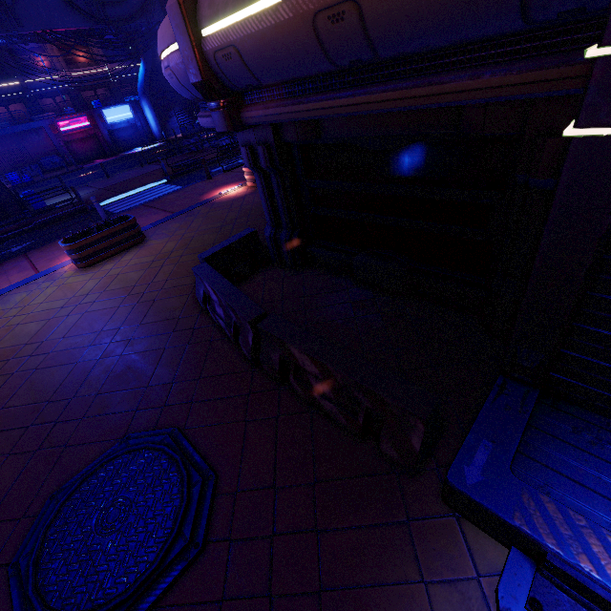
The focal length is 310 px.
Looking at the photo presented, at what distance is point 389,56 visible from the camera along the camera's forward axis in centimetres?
315

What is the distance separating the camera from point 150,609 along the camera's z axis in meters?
2.74

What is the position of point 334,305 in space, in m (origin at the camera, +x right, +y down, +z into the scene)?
(0.55, -0.01, 5.77)

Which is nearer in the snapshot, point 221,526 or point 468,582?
point 468,582

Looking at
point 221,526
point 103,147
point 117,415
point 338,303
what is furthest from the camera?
point 103,147

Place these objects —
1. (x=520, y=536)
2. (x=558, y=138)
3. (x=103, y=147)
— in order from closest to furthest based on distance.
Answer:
(x=520, y=536), (x=558, y=138), (x=103, y=147)

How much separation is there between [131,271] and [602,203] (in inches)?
379

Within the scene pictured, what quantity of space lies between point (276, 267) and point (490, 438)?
18.0 feet

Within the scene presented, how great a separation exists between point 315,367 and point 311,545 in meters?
1.75

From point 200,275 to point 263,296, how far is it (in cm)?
135

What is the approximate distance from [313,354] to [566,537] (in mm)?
2582

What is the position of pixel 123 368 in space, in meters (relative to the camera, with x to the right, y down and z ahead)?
(-3.23, 1.13, 5.43)

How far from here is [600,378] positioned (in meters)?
2.96

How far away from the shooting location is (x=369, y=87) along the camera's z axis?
3.51 m

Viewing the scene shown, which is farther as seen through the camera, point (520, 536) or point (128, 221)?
point (128, 221)

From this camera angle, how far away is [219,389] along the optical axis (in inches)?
183

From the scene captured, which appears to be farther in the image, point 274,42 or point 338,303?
point 338,303

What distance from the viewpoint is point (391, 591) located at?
256 cm

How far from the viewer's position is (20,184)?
96.7 feet

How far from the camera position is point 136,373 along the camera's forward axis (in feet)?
17.3

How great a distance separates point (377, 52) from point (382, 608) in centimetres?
510

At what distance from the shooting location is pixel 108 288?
809 cm

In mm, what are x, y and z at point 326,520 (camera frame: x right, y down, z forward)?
(214, 2148, 3049)
